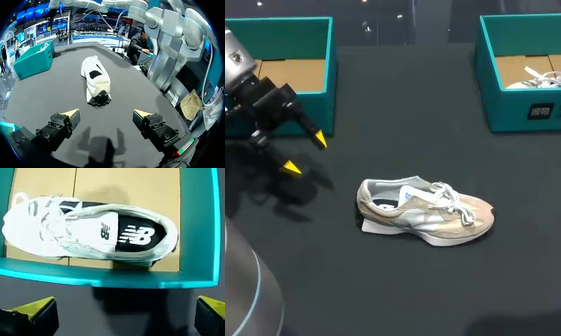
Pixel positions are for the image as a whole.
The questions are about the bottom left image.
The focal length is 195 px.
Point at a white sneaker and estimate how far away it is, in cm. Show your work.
Pixel: (90, 230)
Edge pixels: (88, 258), (93, 203)
Size in the image = √((93 − 88)² + (258 − 203)²) = 55 px
Real size ≈ 7.9 cm
Distance = focal length × real size / size in the image = 195 × 7.9 / 55 = 28.0 cm
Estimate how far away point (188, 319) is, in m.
0.357
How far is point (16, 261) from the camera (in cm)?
30.6
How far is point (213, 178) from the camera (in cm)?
24.3
